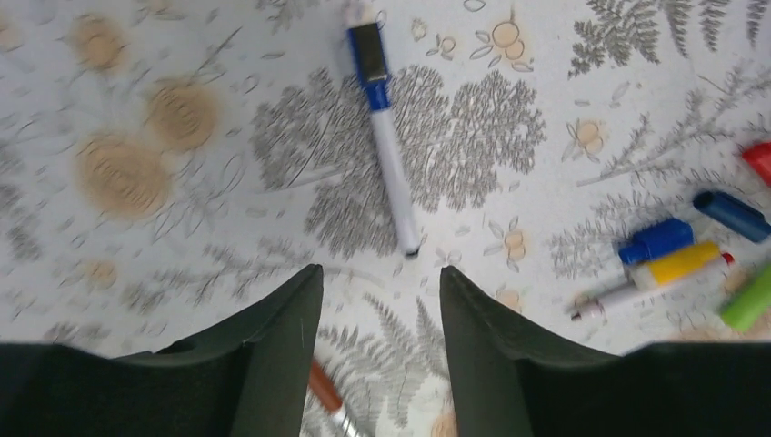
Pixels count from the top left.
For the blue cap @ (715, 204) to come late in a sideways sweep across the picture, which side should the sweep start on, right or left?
left
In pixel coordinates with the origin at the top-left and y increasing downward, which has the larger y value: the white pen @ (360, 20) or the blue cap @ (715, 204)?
the blue cap
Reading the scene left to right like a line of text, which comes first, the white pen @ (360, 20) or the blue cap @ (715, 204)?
the white pen
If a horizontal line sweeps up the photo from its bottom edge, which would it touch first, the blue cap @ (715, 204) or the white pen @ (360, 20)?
the blue cap
